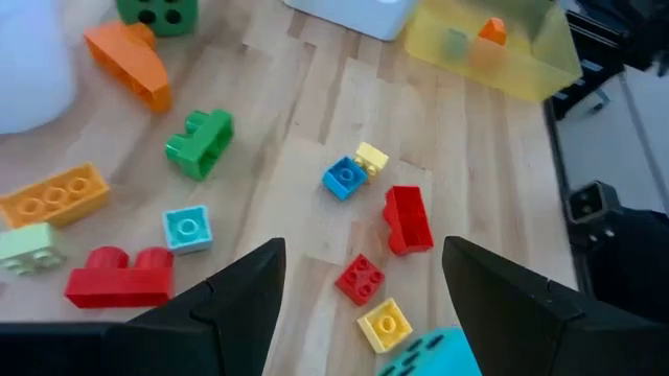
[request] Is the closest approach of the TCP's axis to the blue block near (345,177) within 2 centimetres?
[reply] No
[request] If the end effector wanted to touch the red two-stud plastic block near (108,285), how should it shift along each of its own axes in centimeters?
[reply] 16.7 left, 8.4 down, 9.6 forward
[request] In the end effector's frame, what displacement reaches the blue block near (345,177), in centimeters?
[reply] 0.3 left, 5.0 down, 23.5 forward
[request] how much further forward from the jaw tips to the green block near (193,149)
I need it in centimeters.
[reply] 19.3
